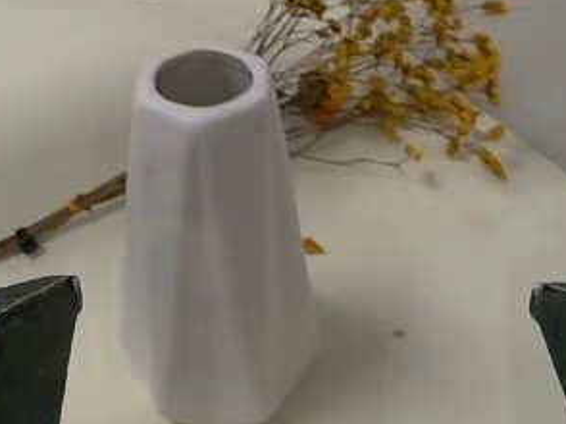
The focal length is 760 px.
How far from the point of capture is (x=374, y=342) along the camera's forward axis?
0.336m

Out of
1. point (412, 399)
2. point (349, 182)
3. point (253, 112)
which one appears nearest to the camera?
point (253, 112)

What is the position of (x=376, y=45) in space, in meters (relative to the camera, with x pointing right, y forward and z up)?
(0.051, 0.425, 0.092)

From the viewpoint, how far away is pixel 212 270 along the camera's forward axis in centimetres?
24.7

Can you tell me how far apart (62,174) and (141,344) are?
156 millimetres

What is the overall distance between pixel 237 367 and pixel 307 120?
196 millimetres

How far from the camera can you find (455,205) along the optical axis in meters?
0.401

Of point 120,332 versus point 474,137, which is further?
point 474,137

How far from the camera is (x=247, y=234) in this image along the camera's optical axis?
0.243 meters

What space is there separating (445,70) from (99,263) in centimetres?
22.0

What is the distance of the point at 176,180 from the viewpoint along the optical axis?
0.228 meters

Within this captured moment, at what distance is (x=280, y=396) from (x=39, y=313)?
22.1 cm

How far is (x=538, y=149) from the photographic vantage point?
1.425 feet

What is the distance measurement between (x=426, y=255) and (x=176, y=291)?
161 mm

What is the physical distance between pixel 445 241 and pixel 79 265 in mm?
179

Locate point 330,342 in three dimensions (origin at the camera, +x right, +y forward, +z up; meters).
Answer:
(0.020, 0.334, -0.057)

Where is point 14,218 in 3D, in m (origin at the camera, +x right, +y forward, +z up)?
(-0.138, 0.385, -0.003)

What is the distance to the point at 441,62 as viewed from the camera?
44.2cm

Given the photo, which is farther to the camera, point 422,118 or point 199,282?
point 422,118

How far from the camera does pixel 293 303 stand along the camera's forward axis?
0.907 feet

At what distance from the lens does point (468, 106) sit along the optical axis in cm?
44.6

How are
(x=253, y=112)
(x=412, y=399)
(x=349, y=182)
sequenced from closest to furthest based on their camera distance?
(x=253, y=112) < (x=412, y=399) < (x=349, y=182)

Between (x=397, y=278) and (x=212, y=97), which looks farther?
(x=397, y=278)
